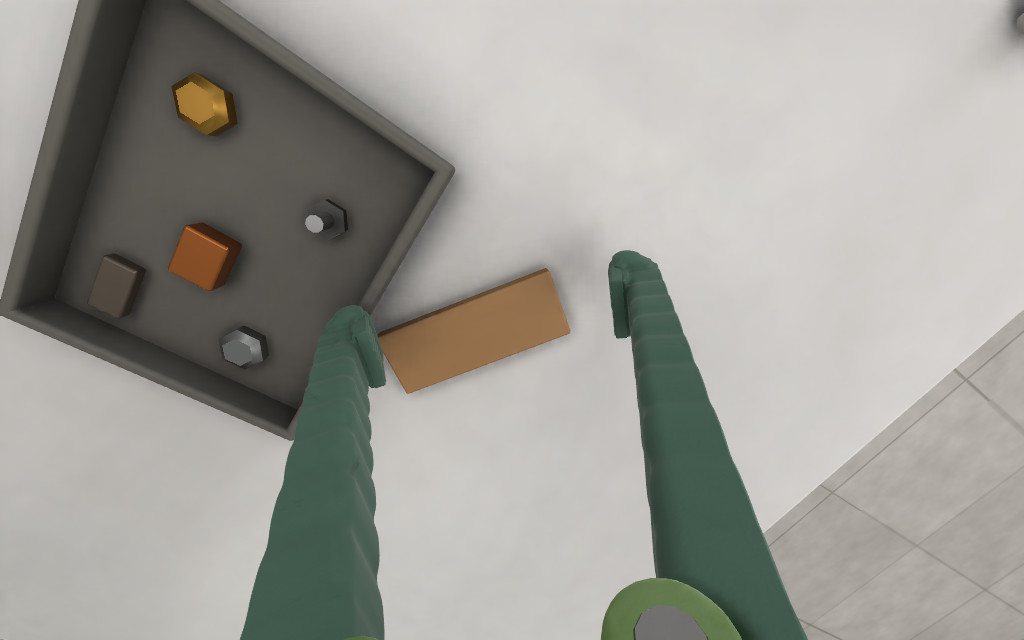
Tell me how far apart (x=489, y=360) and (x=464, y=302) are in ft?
0.15

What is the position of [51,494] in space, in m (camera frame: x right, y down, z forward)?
(-0.371, 0.141, 0.307)

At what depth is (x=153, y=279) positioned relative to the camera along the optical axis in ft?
0.81

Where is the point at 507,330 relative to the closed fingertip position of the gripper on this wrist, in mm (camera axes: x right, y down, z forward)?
(8, 14, 36)

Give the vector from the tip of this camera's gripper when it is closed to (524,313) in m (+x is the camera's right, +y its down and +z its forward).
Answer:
(0.020, 0.002, 0.032)

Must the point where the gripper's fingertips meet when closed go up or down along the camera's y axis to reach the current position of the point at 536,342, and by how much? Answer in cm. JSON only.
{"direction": "down", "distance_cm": 2.3}

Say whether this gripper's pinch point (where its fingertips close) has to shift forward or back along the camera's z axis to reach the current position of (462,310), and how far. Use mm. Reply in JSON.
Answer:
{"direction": "forward", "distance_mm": 28}

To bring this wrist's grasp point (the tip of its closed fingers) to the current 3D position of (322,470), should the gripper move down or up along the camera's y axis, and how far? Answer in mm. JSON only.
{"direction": "down", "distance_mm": 47}

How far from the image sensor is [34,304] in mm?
234

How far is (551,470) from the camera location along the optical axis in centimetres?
33.4

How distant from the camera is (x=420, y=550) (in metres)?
0.36

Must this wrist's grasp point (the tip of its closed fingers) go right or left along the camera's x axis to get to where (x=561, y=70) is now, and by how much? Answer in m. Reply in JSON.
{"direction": "right", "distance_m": 0.041}

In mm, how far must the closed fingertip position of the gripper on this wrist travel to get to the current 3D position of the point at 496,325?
36

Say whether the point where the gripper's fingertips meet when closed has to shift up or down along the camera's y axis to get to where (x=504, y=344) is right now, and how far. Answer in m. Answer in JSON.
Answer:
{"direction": "down", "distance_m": 0.024}

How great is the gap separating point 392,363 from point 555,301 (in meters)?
0.12

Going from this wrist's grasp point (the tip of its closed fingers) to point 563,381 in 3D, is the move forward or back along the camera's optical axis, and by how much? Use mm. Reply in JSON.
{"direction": "forward", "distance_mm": 68}

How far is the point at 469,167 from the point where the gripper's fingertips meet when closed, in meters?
0.09

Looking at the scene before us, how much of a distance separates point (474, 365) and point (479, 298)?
0.05 m

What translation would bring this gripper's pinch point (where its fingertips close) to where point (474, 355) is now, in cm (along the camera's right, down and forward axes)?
(-1.5, 3.2, 4.1)

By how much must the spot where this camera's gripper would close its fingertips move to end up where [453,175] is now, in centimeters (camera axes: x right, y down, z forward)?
(-2.5, -8.5, 0.8)
